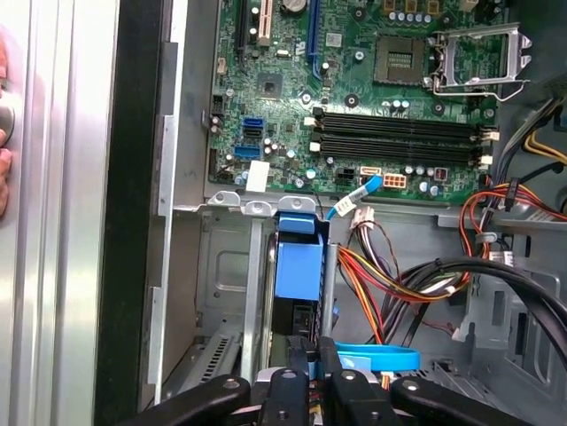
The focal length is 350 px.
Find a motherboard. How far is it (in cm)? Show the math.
Pixel: (339, 92)
Edge pixels: (214, 83), (497, 103)
Size in pixels = √((497 - 214)² + (103 - 83)²) = 284 px
Physical size ≈ 24.4 cm
Distance = focal length · physical size / size in pixels = 350 · 24.4 / 284 = 30.1 cm
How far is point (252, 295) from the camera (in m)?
0.170
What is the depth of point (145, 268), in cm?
15.1
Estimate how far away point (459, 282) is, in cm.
26.8
